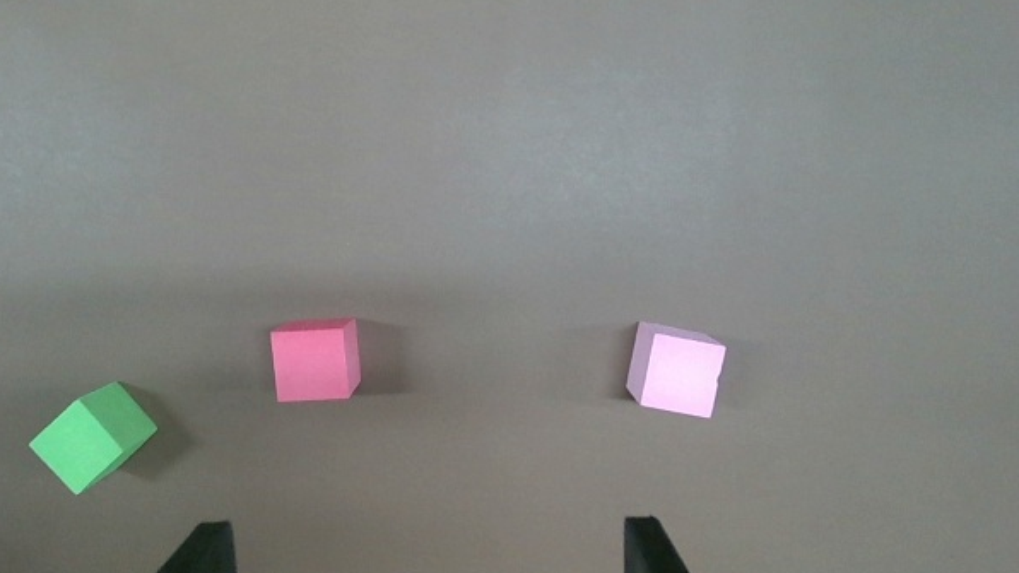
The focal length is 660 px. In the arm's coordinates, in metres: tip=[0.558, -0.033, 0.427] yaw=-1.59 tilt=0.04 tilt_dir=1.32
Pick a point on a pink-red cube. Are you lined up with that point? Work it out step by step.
Pink-red cube: pixel (318, 368)
Spot straight below the gripper: (478, 301)
Error right in the picture ≈ -0.130 m
Error up in the picture ≈ -0.048 m
Picture right, in the arm's axes = (cos(yaw), sin(yaw)) = (cos(-1.59), sin(-1.59)) = (-0.019, -1.000)
Picture up, in the arm's axes = (-sin(yaw), cos(yaw)) = (1.000, -0.019)
Move = error right × picture right + error up × picture up = -0.130 × (-0.019, -1.000) + (-0.048) × (1.000, -0.019) = (-0.046, 0.131) m
Goal = tip + move = (0.558, -0.033) + (-0.046, 0.131) = (0.512, 0.098) m
Length of the move = √((-0.046)² + 0.131²) = 0.139 m
Lined up (within 0.02 m)? 0.139 ≥ 0.02, so no
